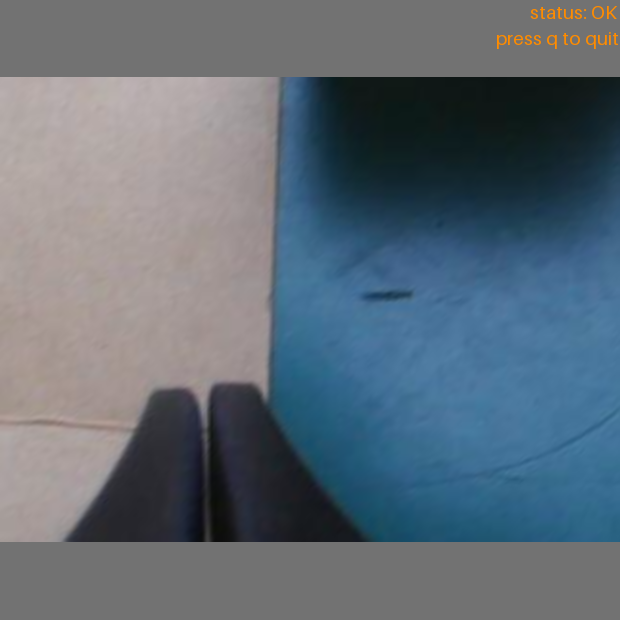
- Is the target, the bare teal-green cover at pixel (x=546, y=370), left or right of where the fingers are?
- That's right.
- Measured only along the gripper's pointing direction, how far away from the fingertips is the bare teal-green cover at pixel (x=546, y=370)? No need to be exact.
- 56 mm forward.
